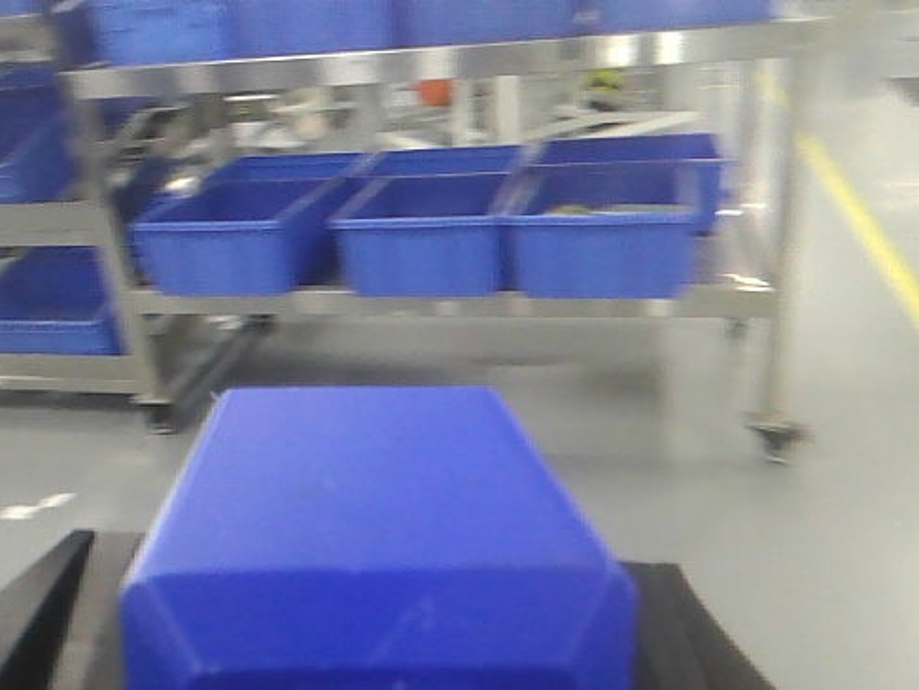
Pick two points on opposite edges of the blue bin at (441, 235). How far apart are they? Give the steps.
Actual size ≈ 33.3 cm
Edges: (337, 235), (500, 235)
Size in the image = 500 - 337 = 163 px
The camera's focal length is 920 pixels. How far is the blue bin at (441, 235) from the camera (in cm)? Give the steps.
Distance = focal length * actual size / size in the image = 920 * 33.3 / 163 = 188.0 cm
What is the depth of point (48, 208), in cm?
218.7
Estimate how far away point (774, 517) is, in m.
1.820
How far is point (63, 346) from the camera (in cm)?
236.1
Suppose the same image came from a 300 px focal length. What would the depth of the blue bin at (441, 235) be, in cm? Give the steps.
Distance = focal length * actual size / size in the image = 300 * 33.3 / 163 = 61.3 cm
